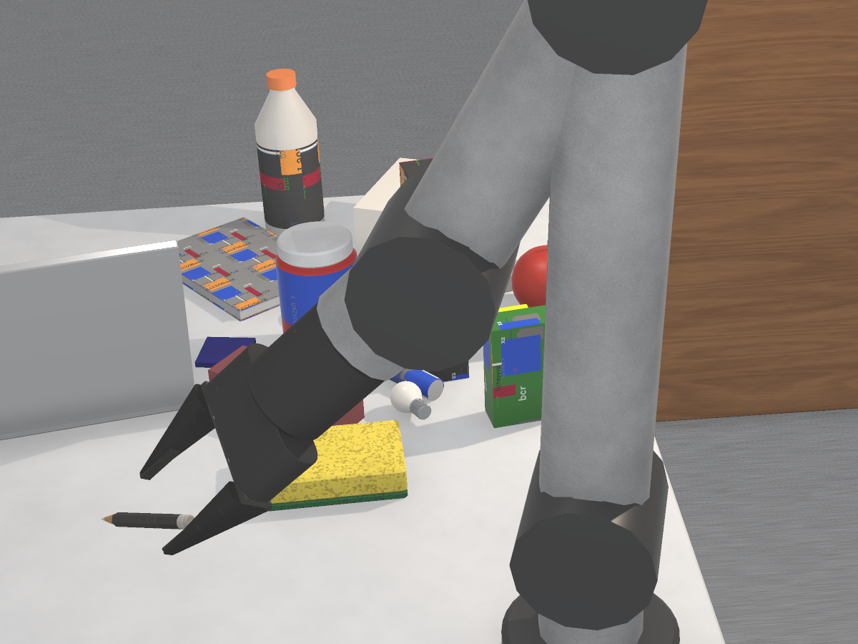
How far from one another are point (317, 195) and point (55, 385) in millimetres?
435

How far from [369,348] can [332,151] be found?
3.10m

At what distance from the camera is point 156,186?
3.78 m

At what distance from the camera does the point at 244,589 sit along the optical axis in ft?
3.50

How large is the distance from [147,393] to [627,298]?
1.877ft

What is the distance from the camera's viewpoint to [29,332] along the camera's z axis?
1.15 m

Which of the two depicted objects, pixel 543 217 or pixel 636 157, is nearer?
pixel 636 157

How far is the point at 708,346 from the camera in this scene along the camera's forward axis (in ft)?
8.71

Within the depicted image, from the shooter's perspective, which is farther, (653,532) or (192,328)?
(192,328)

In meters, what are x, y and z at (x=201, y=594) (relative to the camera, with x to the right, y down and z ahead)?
(-0.165, 0.198, 1.065)

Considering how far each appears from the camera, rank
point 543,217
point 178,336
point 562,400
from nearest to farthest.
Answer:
point 562,400 → point 178,336 → point 543,217

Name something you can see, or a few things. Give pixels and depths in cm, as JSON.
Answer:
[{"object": "bottle", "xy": [288, 156], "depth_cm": 151.7}, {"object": "book", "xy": [232, 267], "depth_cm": 149.1}]

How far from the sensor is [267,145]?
151.6 centimetres

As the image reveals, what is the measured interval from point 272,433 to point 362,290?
5.01 inches

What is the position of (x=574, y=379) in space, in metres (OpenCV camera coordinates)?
(0.083, 0.033, 0.838)

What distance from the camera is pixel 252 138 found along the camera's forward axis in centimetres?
403.6

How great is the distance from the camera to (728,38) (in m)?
2.37

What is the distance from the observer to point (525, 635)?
3.150ft
